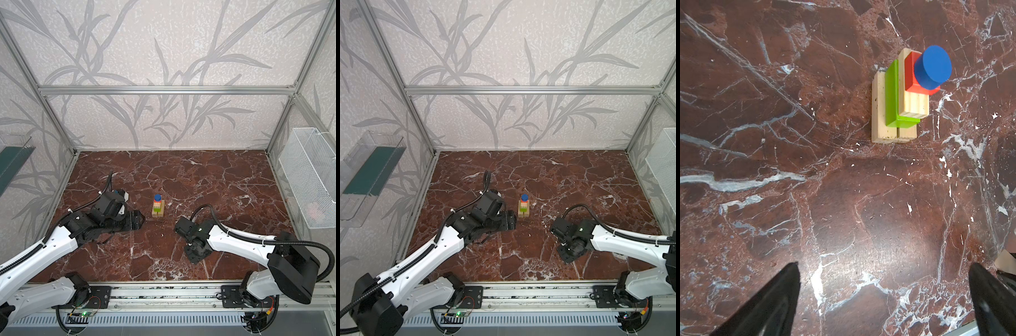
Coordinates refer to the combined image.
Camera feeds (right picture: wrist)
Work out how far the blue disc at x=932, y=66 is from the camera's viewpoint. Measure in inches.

5.9 in

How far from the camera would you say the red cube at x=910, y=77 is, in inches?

6.6 in

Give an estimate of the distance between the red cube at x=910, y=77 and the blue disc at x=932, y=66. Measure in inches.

0.9 in

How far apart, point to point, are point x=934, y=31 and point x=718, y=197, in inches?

13.6 in

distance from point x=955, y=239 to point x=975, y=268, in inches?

8.8 in

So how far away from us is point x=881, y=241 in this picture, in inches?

9.6 in

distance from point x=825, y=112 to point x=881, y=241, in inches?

6.6 in

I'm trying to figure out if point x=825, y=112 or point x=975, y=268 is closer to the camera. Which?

point x=975, y=268

